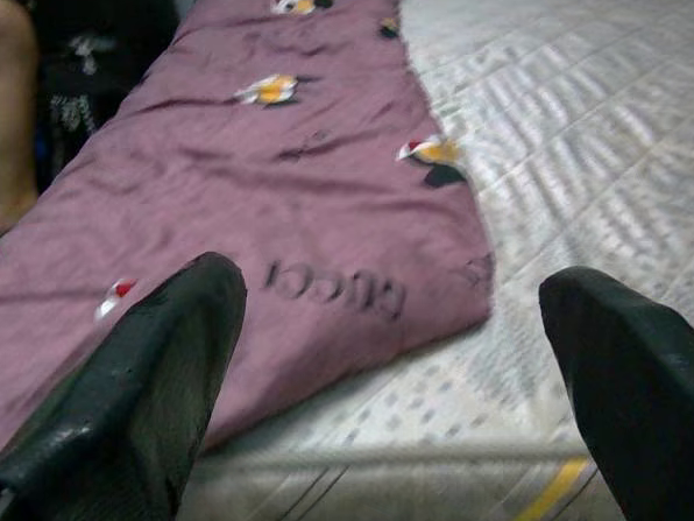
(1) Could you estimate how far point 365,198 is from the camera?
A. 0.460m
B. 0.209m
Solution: A
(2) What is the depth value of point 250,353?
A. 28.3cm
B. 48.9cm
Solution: A
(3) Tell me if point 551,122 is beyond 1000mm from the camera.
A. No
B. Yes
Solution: A
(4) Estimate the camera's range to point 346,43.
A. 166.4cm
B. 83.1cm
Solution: B
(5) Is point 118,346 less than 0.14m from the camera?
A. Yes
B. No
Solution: A
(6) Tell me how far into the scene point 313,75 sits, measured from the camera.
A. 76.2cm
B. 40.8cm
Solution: A
